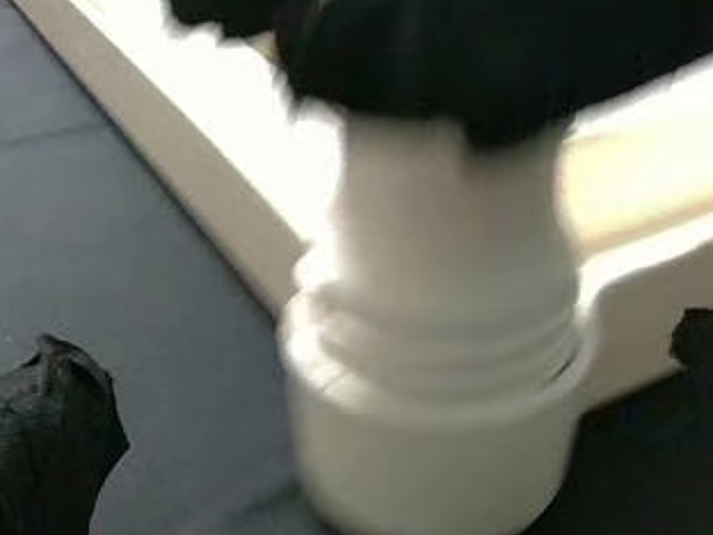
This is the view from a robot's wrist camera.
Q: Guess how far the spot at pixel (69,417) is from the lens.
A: About 9.1cm
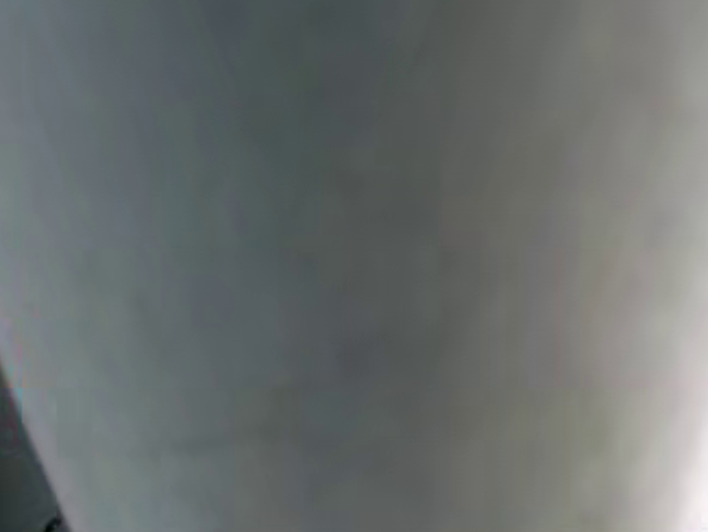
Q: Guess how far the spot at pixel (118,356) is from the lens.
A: About 4.4cm
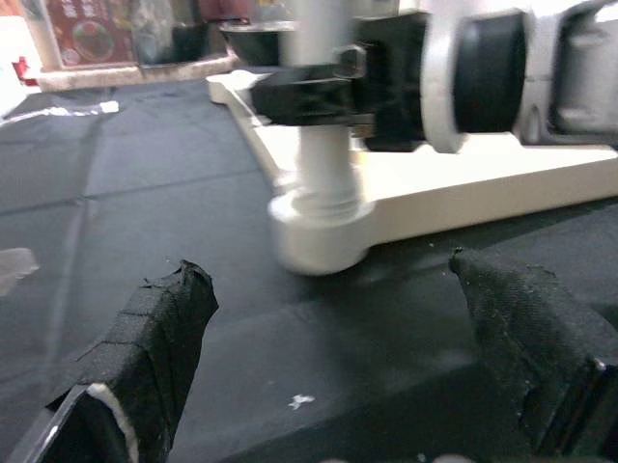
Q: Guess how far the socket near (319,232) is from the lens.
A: About 21.5cm
